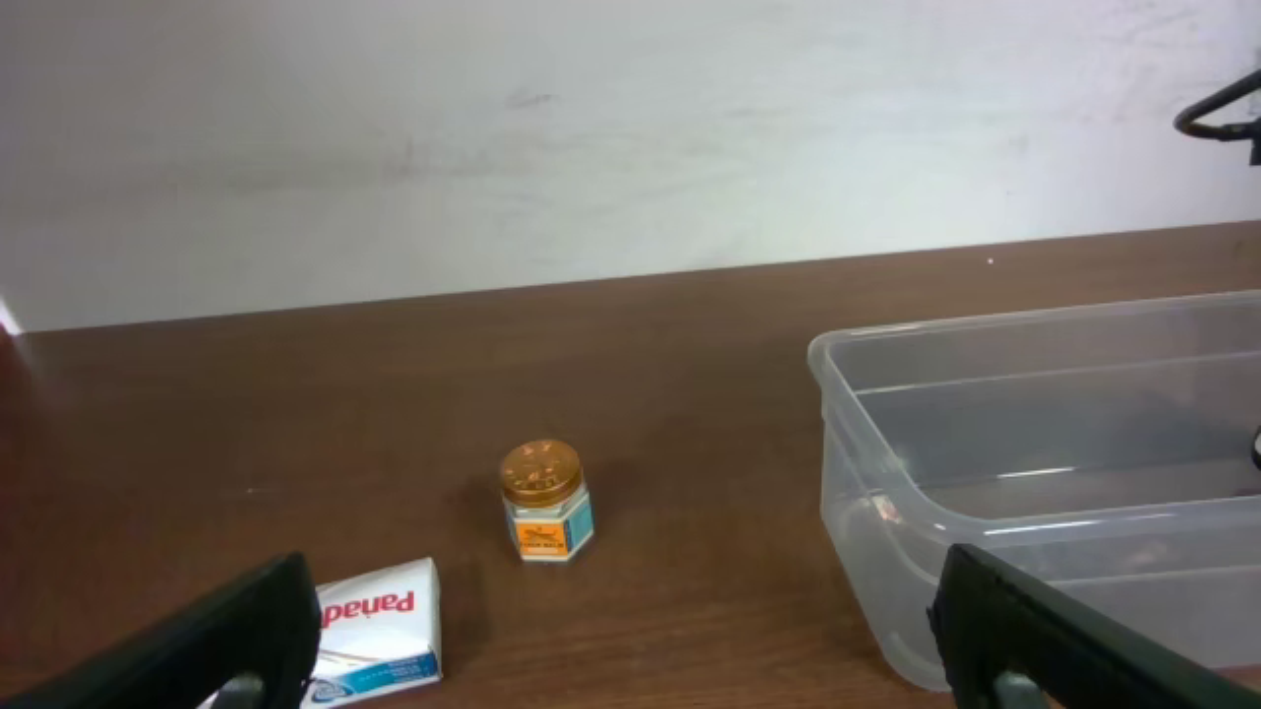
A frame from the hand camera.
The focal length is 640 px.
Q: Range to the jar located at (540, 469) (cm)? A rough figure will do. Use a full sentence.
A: The camera sees the jar located at (540, 469) at a depth of 30 cm.
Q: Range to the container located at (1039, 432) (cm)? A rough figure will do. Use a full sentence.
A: The camera sees the container located at (1039, 432) at a depth of 32 cm.
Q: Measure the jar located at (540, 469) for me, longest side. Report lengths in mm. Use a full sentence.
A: Taking its longest dimension, the jar located at (540, 469) measures about 58 mm.
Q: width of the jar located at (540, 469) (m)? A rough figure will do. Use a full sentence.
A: The span of the jar located at (540, 469) from edge to edge is 0.04 m.
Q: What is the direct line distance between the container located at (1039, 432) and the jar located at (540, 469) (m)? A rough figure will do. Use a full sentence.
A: The distance of the container located at (1039, 432) from the jar located at (540, 469) is about 0.25 m.
